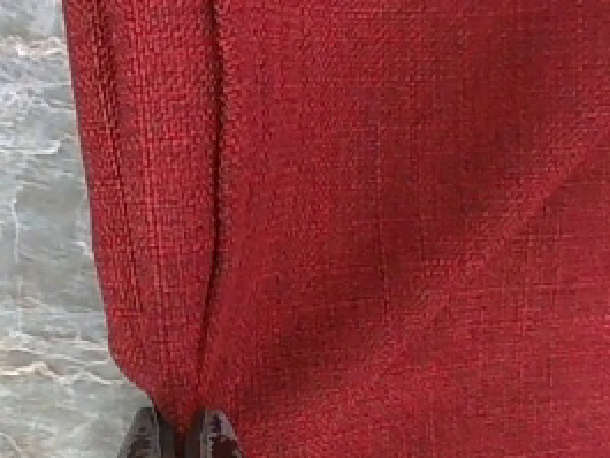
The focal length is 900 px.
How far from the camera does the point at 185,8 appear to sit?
14.2 cm

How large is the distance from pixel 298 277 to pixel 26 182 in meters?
0.055

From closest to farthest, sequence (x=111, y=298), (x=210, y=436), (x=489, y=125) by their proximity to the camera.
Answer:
1. (x=210, y=436)
2. (x=111, y=298)
3. (x=489, y=125)

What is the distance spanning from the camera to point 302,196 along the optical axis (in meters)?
0.160

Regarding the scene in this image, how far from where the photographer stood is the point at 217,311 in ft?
0.491

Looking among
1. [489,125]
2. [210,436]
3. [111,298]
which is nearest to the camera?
[210,436]

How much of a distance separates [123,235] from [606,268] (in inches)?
3.84

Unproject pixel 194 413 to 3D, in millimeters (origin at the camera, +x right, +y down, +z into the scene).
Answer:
(-18, 30, 146)

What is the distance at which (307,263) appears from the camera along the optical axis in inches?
6.41

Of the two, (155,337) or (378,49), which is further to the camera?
(378,49)

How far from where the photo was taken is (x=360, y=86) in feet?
0.535

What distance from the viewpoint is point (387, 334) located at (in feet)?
0.557

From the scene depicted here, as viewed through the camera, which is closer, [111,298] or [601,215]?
[111,298]

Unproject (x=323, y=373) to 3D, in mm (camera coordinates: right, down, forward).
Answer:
(3, 27, 168)

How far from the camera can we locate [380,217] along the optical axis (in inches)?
6.59

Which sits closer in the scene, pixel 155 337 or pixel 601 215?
pixel 155 337

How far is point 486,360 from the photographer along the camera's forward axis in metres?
0.182

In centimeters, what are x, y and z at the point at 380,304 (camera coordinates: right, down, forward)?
(1.4, 1.4, 16.9)

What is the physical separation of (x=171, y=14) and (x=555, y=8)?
7.0 centimetres

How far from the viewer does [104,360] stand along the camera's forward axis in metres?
0.177

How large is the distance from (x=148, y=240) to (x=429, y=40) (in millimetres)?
63

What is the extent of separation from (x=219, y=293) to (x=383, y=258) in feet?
0.113

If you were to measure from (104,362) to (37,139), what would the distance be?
0.151 ft
